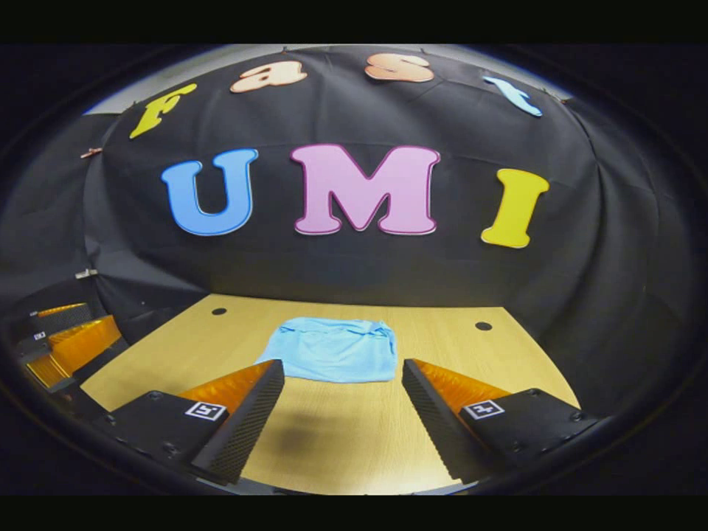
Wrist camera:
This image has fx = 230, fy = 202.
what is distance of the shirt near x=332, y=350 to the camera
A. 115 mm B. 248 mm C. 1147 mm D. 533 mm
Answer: D
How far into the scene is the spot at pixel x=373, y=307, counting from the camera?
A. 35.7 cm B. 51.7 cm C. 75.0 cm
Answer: C
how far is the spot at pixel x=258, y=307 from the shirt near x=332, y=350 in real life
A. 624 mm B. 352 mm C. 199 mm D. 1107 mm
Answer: B
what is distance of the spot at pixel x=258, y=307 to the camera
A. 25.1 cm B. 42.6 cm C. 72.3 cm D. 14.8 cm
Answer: C
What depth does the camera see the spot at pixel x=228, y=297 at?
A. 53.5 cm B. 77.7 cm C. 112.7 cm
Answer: B
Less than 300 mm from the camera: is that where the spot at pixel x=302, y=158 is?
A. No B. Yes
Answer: A
